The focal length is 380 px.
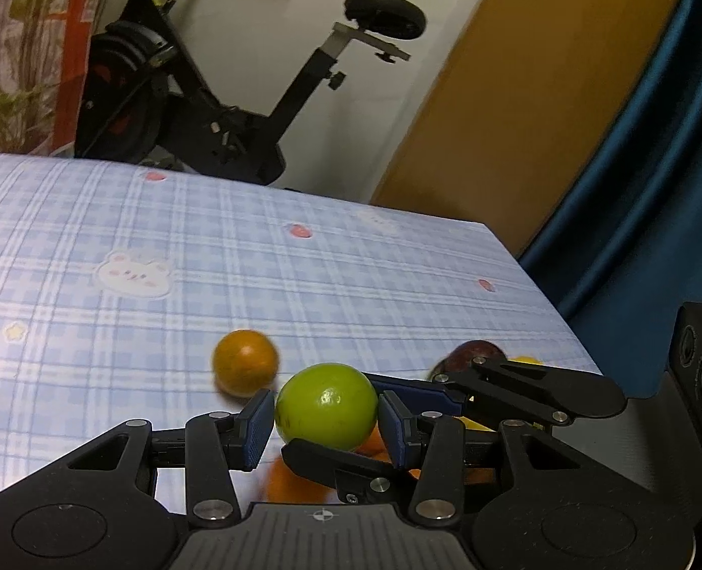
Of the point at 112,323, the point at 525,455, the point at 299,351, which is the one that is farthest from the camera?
the point at 299,351

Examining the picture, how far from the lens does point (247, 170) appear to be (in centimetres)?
97.7

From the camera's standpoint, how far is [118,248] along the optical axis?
10.51 inches

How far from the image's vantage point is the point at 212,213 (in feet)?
1.16

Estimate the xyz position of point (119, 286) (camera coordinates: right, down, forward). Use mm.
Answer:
(-169, -1, 241)

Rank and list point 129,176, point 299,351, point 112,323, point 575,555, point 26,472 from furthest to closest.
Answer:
point 129,176 > point 299,351 > point 112,323 > point 26,472 > point 575,555

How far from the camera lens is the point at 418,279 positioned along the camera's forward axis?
420mm

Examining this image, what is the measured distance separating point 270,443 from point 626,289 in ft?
1.91

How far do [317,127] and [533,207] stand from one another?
76.8 cm

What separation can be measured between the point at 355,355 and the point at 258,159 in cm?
81.5

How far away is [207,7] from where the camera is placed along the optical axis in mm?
909

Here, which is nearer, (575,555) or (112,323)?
(575,555)

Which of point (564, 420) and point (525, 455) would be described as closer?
point (525, 455)

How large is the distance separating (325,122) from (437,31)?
1.556ft

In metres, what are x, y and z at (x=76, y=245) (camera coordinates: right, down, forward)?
(-0.221, -0.036, 0.247)

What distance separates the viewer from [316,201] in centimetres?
46.1

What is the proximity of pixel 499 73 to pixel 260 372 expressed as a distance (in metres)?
0.57

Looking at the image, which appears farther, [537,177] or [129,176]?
[537,177]

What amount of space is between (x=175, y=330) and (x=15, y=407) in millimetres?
124

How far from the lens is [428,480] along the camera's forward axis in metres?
0.07

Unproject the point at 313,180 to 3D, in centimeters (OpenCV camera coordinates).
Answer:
(-12.4, -35.7, 125.7)

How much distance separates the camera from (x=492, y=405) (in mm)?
154

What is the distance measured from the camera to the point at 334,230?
423 millimetres
